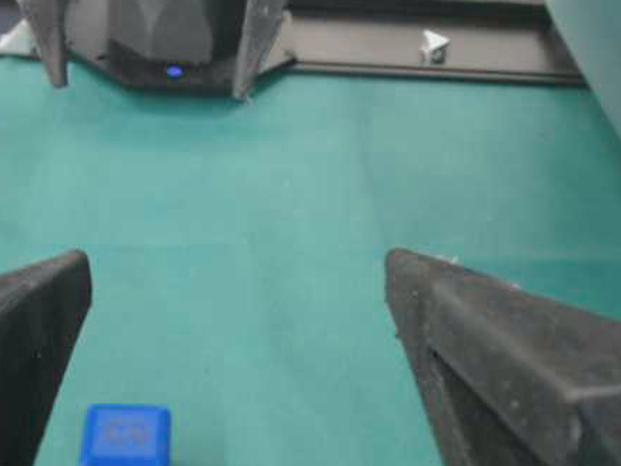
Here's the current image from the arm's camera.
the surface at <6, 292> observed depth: 4.8 in
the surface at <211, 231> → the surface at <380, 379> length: 6.0 in
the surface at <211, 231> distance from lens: 23.6 in
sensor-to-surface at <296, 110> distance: 28.9 in
